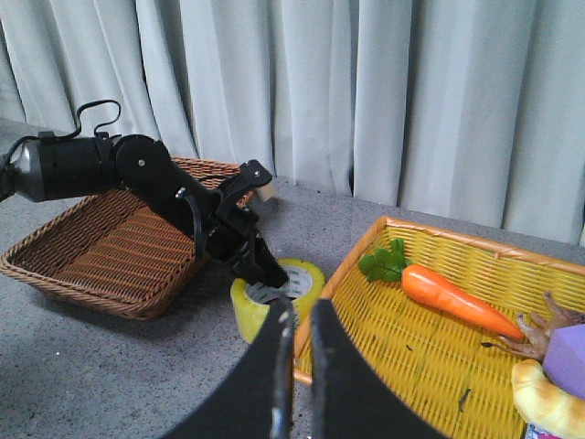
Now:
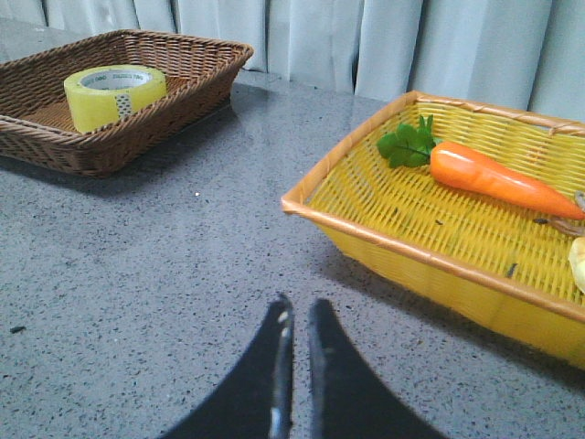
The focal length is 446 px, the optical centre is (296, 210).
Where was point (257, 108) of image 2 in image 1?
[270, 222]
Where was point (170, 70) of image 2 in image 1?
hidden
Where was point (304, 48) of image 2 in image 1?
[307, 161]
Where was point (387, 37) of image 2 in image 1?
[376, 155]
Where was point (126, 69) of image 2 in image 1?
hidden
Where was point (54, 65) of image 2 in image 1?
[99, 205]
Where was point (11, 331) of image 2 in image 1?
out of view
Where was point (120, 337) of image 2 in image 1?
out of view
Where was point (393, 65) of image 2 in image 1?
[384, 175]
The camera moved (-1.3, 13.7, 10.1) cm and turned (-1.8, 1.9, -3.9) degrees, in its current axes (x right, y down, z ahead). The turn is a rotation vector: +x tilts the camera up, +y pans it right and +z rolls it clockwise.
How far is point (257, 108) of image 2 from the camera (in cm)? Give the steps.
Same point in image 1: (270, 222)
Lens distortion: small
Corrected for the turn = (270, 222) rotated by (1.8, -1.9, 3.9) degrees = (255, 206)
Shift in y = 206 - 108 = 98 px
Pixels from centre = 206 - 210 = -4 px
Depth = (focal length * move down - pixels from centre * move ahead) / shift = (446 * 13.7 - (-4) * 10.1) / 98 = (6110.2 - (-40.4)) / 98 = 6150.6 / 98 = 62.8 cm
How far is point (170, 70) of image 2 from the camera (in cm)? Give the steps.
Same point in image 1: hidden, so can't triangulate
Estimated depth ~ 68.8 cm
